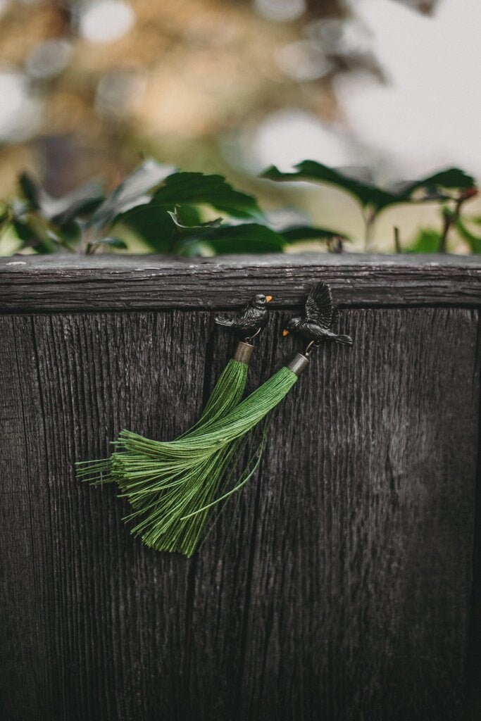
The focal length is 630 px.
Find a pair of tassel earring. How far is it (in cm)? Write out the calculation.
Location: (213, 441)
Edge pixels: (132, 534), (329, 289)
Span in pixels = √((329 - 132)² + (534 - 289)²) = 314 px
Physical span ≈ 11.0 cm
Distance from the camera = focal length · physical span / span in pixels = 630 · 11.0 / 314 = 22.1 cm
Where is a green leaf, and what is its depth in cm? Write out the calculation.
Location: (334, 179)
Edge pixels: (271, 166), (395, 199)
Span in pixels = √((395 - 271)² + (199 - 166)²) = 128 px
Physical span ≈ 5.8 cm
Distance from the camera = focal length · physical span / span in pixels = 630 · 5.8 / 128 = 28.5 cm
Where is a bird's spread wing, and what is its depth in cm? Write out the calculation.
Location: (320, 305)
Edge pixels: (319, 282), (323, 327)
Span in pixels = √((323 - 319)² + (327 - 282)²) = 45 px
Physical span ≈ 1.6 cm
Distance from the camera = focal length · physical span / span in pixels = 630 · 1.6 / 45 = 22.4 cm
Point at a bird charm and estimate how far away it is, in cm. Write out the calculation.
Location: (317, 319)
Edge pixels: (314, 286), (320, 342)
Span in pixels = √((320 - 314)² + (342 - 286)²) = 56 px
Physical span ≈ 2.0 cm
Distance from the camera = focal length · physical span / span in pixels = 630 · 2.0 / 56 = 22.5 cm
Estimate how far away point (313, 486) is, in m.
0.240
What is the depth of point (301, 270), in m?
0.223
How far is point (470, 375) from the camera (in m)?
0.237
